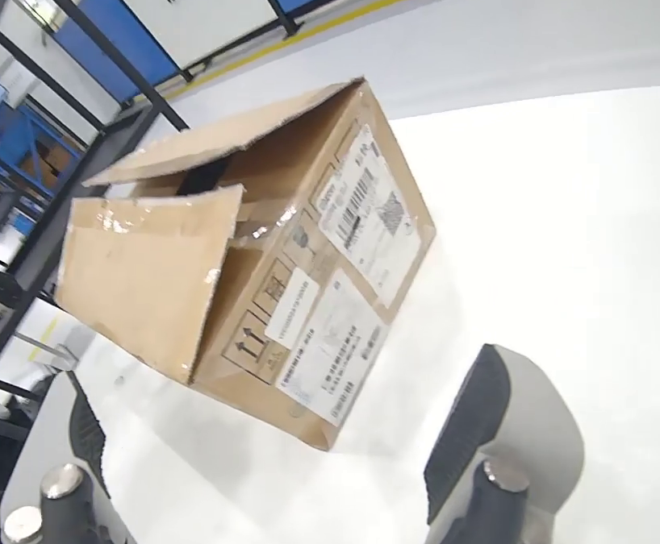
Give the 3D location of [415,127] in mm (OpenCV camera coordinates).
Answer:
(98, -165, 493)

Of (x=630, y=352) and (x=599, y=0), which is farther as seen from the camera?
(x=599, y=0)

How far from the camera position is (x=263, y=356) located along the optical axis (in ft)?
0.813

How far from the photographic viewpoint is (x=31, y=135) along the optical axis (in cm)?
289.0

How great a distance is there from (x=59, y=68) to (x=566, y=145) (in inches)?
155.77

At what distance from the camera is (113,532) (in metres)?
0.064

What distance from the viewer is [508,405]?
0.075 m

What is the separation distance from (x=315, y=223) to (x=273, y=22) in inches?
119.74

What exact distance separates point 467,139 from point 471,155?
2.8 centimetres

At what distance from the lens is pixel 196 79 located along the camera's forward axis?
3481 millimetres

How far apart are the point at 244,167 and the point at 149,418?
344mm

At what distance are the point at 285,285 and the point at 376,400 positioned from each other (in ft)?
0.454

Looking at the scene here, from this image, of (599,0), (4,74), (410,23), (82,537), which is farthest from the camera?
(4,74)

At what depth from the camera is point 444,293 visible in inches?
13.68

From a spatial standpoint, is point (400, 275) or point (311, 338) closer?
point (311, 338)

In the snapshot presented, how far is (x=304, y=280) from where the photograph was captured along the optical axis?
26.7 cm

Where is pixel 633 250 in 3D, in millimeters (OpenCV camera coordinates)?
(213, -14, 289)

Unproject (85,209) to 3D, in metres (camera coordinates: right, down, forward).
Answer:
(-0.267, -0.066, 0.407)

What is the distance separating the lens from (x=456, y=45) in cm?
178.1

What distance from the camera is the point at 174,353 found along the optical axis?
22.1 centimetres

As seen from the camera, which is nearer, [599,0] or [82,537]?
[82,537]

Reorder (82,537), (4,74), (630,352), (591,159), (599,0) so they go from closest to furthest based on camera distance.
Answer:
(82,537)
(630,352)
(591,159)
(599,0)
(4,74)

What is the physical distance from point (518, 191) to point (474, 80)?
4.640 feet
